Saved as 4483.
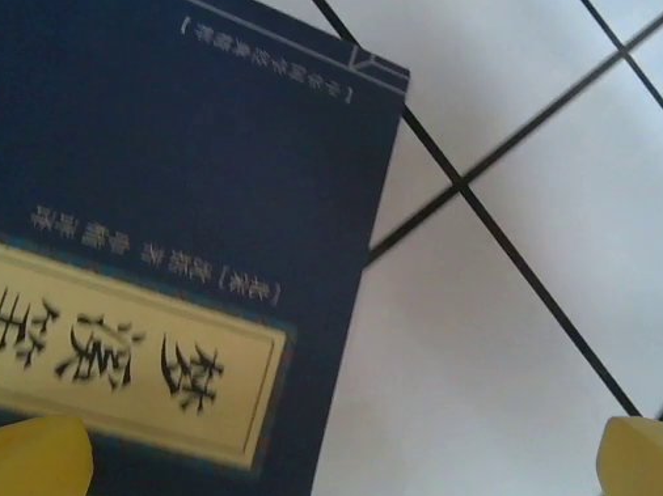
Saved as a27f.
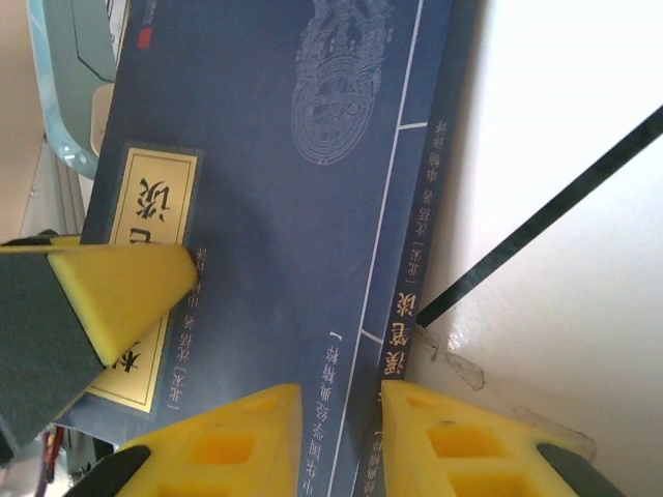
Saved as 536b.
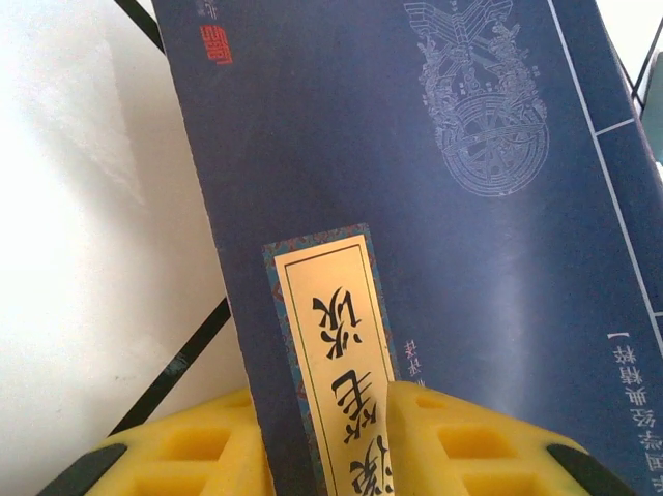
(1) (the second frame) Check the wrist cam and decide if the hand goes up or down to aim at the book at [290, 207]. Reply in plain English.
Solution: It has to go up to point at the book at [290, 207].
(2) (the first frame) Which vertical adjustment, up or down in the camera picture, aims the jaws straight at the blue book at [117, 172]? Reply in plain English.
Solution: Needs to go up.
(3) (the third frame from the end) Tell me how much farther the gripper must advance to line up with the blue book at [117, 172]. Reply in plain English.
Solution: The blue book at [117, 172] is 49 millimetres ahead.
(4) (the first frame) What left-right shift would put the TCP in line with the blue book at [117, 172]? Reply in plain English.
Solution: About 54 millimetres to the left.
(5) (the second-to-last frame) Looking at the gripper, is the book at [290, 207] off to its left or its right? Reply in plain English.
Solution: Confirmed: left.
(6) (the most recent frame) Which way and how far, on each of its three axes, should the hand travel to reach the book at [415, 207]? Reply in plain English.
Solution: You'd move 20 millimetres to the right, 36 millimetres up and 29 millimetres forward.
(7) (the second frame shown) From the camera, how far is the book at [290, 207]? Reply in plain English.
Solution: It's roughly 123 millimetres from the lens.
